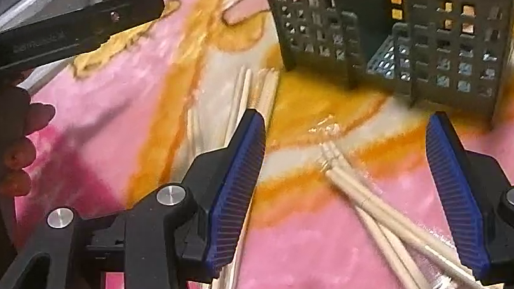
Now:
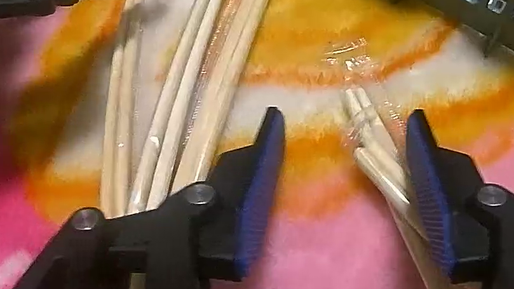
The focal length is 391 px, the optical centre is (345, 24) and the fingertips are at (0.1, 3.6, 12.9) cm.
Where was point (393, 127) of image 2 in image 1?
[351, 159]
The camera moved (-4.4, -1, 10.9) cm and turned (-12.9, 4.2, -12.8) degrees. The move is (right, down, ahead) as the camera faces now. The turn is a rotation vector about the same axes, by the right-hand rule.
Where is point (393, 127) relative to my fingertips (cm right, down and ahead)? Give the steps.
Same point in image 1: (351, 159)
Lens distortion: small
Corrected for the turn = (351, 159) rotated by (12.9, -4.2, 12.8) degrees = (304, 62)
Disparity in x = 304 - 393 = -89 px
Pixels from centre = 304 - 345 = -41 px
Depth = (focal length * move right - pixels from centre * move ahead) / disparity = (391 * (-4.4) - (-41) * 10.9) / (-89) = (-1720.4 - (-446.9)) / (-89) = -1273.5 / (-89) = 14.3 cm
Right of the camera = (x - centre x) * depth / focal length = (393 - 345) * 14.3 / 391 = 1.8 cm
Down from the camera = (y - centre y) * depth / focal length = (127 - 24) * 14.3 / 391 = 3.8 cm
Offset = (right, down, depth) - fingertips = (1.8, 3.8, 14.3) - (0.1, 3.6, 12.9) = (1.7, 0.2, 1.4) cm
Between the fingers? maybe
